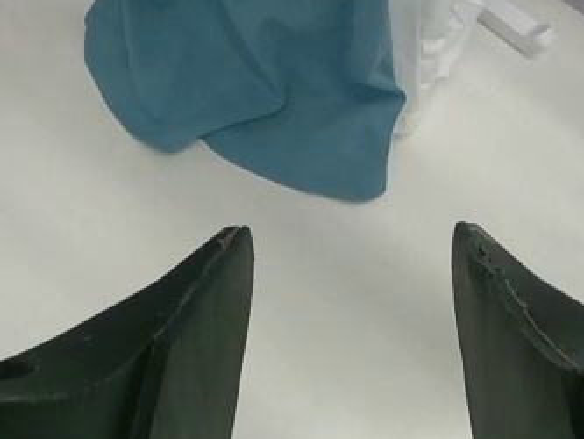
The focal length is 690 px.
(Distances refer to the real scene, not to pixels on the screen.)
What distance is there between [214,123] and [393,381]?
25.6 centimetres

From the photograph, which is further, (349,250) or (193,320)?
(349,250)

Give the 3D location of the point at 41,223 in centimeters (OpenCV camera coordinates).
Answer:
(-19.6, 0.2, 55.5)

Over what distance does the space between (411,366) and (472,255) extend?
1.364 ft

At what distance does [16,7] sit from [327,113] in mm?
324

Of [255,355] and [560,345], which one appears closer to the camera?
[560,345]

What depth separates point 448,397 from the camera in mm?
514

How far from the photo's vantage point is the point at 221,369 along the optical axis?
120 millimetres

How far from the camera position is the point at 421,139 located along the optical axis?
62.0cm

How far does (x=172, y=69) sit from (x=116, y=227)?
0.459 feet

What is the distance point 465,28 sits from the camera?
558 millimetres

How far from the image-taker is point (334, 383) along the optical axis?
51.3cm

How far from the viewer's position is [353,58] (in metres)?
0.511

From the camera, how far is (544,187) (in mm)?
606

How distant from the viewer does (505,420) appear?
3.82 inches

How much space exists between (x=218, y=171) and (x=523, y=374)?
1.689ft

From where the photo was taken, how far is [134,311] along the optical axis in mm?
99

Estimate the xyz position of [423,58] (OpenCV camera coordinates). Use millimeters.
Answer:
(110, -134, 557)

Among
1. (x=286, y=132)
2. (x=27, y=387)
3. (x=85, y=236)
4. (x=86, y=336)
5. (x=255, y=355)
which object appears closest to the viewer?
(x=27, y=387)

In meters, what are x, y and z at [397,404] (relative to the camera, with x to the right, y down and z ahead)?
(0.078, 0.134, 0.509)

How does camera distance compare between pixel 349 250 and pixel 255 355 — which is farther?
pixel 349 250

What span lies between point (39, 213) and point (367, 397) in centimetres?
29.3

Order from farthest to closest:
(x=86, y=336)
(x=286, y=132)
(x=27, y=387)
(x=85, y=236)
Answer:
(x=286, y=132) > (x=85, y=236) > (x=86, y=336) > (x=27, y=387)
